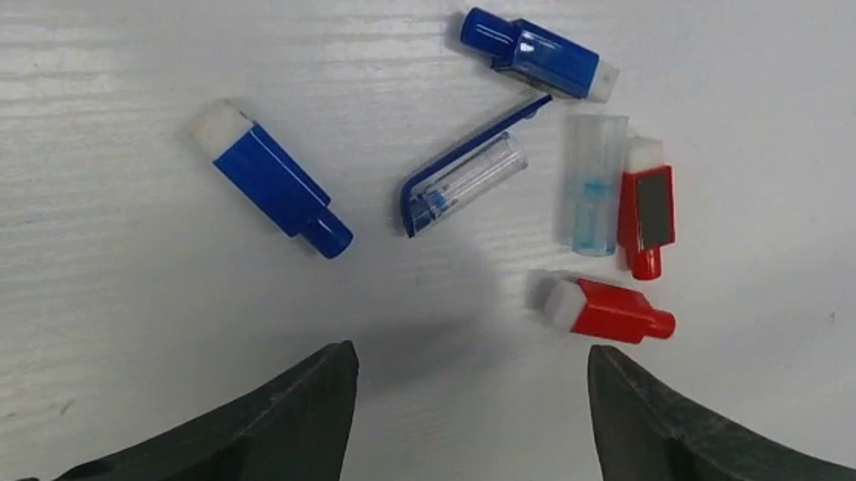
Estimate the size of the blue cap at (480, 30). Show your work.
Actual span ~ 1.3 cm
Opposite edges: (463, 23), (514, 44)
Span in pixels = sqrt((514 - 463)**2 + (44 - 23)**2) = 55 px
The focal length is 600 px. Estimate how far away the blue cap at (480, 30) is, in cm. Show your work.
Distance from the camera = focal length * actual span / span in pixels = 600 * 1.3 / 55 = 14.2 cm
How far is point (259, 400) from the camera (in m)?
0.105
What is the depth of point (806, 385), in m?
0.235
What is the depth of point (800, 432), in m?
0.242
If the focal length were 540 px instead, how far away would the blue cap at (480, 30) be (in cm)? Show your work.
Distance from the camera = focal length * actual span / span in pixels = 540 * 1.3 / 55 = 12.8 cm
